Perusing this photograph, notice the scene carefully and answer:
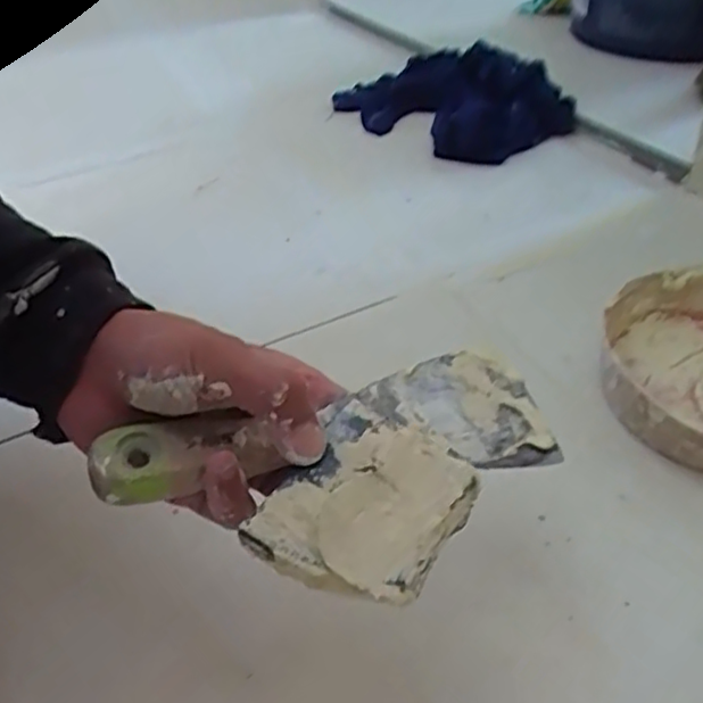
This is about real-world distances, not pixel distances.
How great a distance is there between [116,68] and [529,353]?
37.49 inches

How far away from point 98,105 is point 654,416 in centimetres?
101.4

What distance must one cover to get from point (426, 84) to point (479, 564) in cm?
69.7

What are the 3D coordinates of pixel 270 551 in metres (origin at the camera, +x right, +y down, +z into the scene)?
(-0.027, 0.066, 0.247)

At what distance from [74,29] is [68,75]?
12.5 cm

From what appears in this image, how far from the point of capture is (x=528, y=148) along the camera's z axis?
0.81 meters

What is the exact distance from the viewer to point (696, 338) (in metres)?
0.57

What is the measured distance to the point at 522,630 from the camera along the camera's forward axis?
0.39m

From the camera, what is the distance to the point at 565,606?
15.76 inches

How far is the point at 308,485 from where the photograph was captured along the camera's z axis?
262 millimetres

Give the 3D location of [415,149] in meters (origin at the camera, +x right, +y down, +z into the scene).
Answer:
(0.074, -0.232, 0.854)

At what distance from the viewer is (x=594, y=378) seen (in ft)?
1.71

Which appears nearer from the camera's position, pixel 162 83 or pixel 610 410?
pixel 610 410

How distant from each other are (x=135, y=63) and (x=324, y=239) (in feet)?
2.36

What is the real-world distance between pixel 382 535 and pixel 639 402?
27.4cm

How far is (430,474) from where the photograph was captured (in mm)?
257

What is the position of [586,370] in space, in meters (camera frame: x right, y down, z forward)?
(0.166, 0.013, 0.526)

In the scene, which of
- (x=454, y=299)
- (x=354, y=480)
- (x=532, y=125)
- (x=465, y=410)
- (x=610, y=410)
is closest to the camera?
(x=354, y=480)

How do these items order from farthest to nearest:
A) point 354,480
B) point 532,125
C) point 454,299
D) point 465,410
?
point 532,125
point 454,299
point 465,410
point 354,480

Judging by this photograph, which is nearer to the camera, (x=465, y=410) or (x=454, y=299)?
(x=465, y=410)

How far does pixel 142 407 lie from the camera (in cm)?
29.1

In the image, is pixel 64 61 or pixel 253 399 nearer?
pixel 253 399

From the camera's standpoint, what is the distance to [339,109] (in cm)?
95.7
